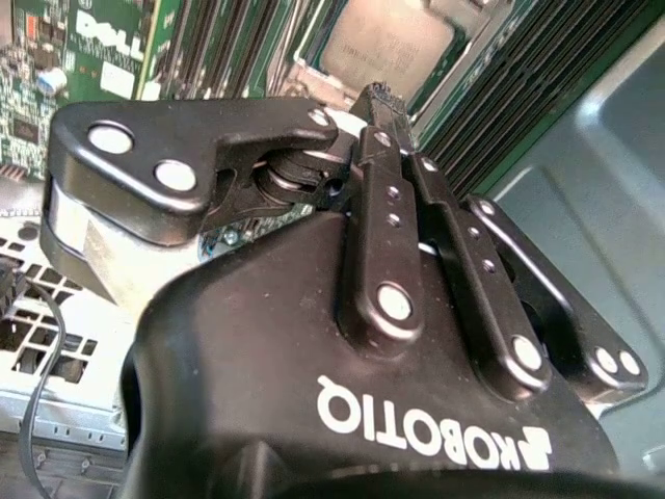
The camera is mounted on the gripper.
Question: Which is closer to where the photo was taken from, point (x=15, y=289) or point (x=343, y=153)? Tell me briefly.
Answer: Comparing how far point (x=15, y=289) and point (x=343, y=153) are from the camera, the nearer is point (x=343, y=153).

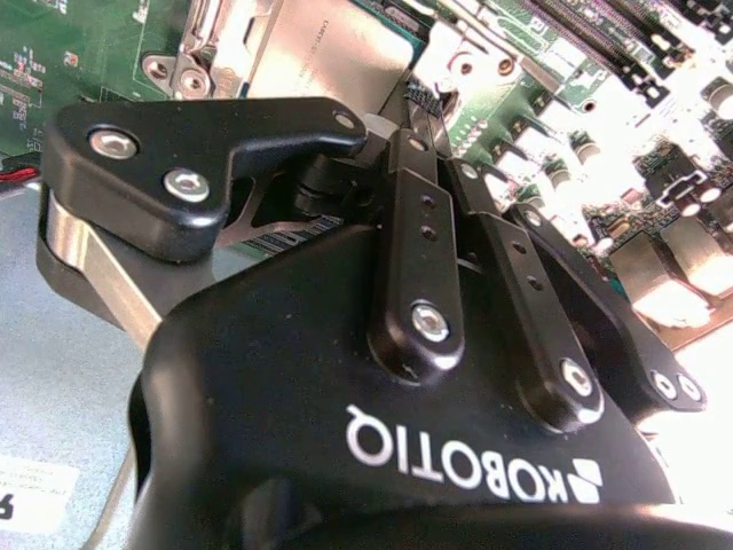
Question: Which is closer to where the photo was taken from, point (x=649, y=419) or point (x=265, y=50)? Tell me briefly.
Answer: Comparing how far point (x=649, y=419) and point (x=265, y=50) are from the camera, the nearer is point (x=649, y=419).

